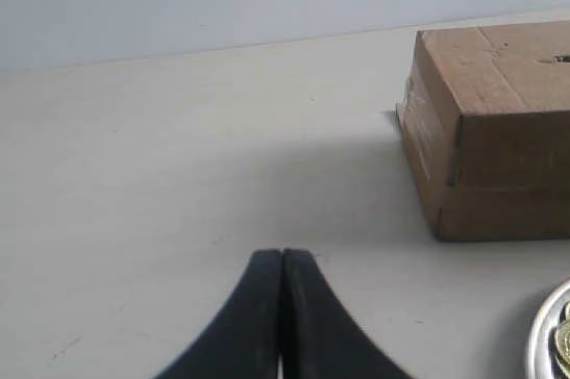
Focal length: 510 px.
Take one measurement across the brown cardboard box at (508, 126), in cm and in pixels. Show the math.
True span ≈ 16.3 cm
Edge pixels: (506, 25), (512, 238)
Span in pixels = √((512 − 506)² + (238 − 25)²) = 213 px
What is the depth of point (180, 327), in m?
0.326
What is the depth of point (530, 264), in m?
0.343
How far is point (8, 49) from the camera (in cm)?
65.5
